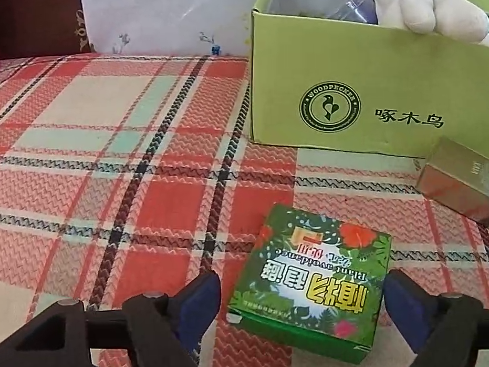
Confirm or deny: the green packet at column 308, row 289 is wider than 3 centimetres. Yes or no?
yes

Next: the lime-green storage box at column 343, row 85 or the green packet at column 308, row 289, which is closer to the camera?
That would be the green packet.

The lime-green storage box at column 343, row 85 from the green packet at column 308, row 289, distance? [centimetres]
roughly 12.4 centimetres

